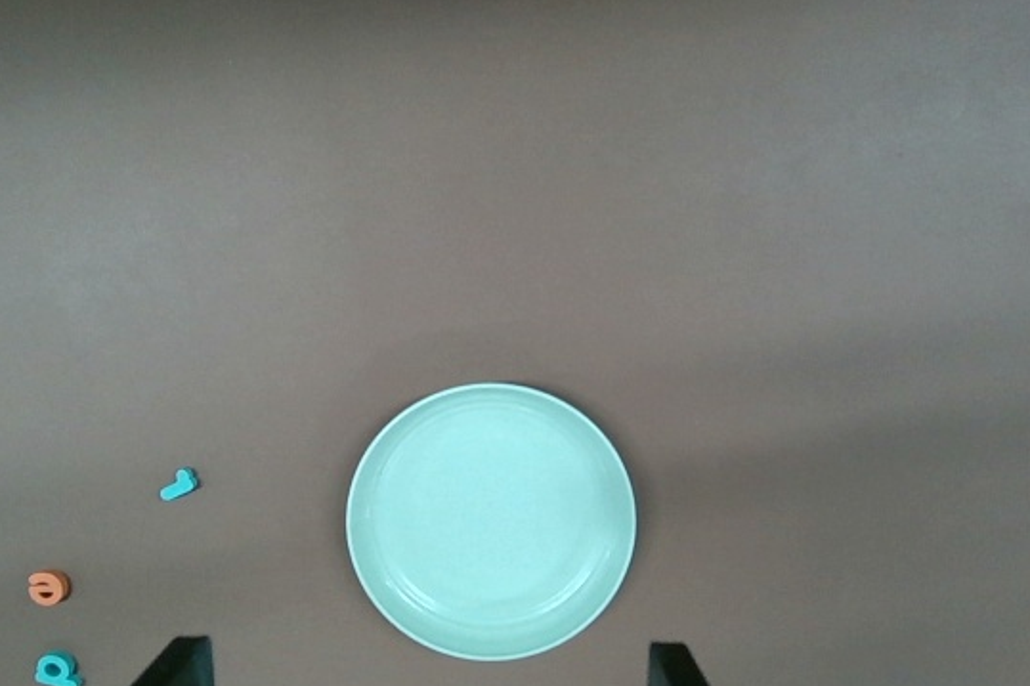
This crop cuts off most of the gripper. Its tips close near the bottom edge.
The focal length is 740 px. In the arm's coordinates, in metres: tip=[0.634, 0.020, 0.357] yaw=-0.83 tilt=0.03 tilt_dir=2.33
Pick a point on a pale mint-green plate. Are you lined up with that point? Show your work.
Pale mint-green plate: at (492, 499)
Spot straight below the gripper: (478, 416)
Gap right in the image ≈ 0.008 m
Gap up in the image ≈ -0.060 m
Image right, in the arm's axes = (cos(yaw), sin(yaw)) = (cos(-0.83), sin(-0.83)) = (0.675, -0.738)
Image up, in the arm's axes = (-sin(yaw), cos(yaw)) = (0.738, 0.675)
Move = gap right × image right + gap up × image up = 0.008 × (0.675, -0.738) + (-0.060) × (0.738, 0.675) = (-0.039, -0.046) m
Target = tip + move = (0.634, 0.020) + (-0.039, -0.046) = (0.595, -0.026) m
Length of the move = √((-0.039)² + (-0.046)²) = 0.060 m
Lined up (within 0.02 m)? 0.060 ≥ 0.02, so no
